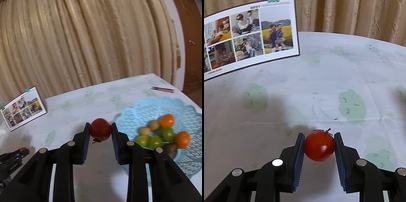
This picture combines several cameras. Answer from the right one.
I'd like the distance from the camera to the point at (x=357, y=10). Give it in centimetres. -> Around 54.1 cm.
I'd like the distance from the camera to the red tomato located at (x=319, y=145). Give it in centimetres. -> Around 10.2 cm.
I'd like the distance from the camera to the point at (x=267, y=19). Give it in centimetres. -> Around 24.9 cm.
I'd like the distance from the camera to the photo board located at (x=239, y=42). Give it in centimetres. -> Around 25.2 cm.
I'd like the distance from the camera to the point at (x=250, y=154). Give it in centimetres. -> Around 14.5 cm.
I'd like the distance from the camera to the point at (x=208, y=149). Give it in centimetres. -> Around 14.4 cm.
